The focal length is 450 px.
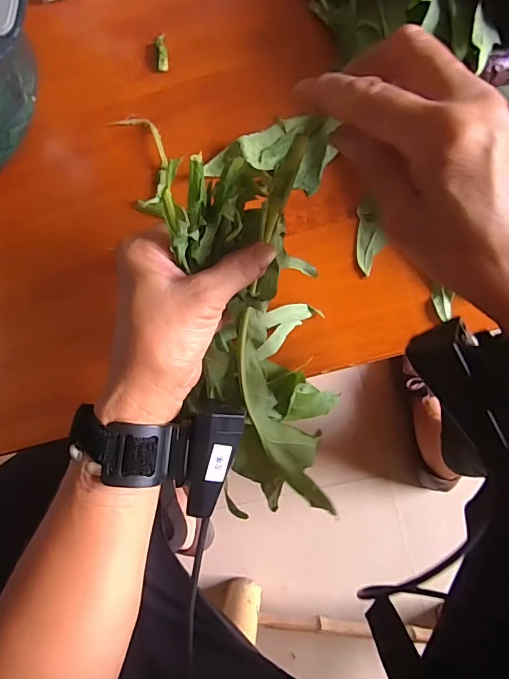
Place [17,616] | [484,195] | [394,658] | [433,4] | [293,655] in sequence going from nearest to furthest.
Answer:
[484,195]
[17,616]
[433,4]
[394,658]
[293,655]

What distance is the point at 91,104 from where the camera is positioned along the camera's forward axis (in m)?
0.391

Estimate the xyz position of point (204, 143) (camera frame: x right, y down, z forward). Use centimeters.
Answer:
(-4.3, -16.5, 38.2)

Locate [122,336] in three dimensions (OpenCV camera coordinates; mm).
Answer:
(-75, -1, 250)

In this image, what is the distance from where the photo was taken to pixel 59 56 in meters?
0.401

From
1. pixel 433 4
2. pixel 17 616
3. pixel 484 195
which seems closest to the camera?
pixel 484 195

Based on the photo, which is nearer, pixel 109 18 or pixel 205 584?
pixel 109 18

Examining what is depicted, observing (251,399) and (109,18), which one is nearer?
(251,399)

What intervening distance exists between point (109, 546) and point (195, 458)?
6.9cm

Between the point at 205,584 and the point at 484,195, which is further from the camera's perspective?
the point at 205,584

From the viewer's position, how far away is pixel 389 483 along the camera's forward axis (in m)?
0.759

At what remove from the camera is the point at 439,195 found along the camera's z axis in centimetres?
20.2

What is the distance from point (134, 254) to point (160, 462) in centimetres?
12.2

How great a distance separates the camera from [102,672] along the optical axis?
0.818 feet

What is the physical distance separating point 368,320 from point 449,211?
6.20 inches

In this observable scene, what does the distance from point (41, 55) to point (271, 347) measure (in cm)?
33.8

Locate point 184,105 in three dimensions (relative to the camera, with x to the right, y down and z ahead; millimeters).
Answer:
(-60, -200, 386)

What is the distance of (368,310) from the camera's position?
0.354 m

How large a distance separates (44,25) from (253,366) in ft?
1.223

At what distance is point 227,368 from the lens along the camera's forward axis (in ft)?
1.033

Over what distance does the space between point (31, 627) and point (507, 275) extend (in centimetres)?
30.0

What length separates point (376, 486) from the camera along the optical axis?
758 mm

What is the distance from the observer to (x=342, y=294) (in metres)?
0.358
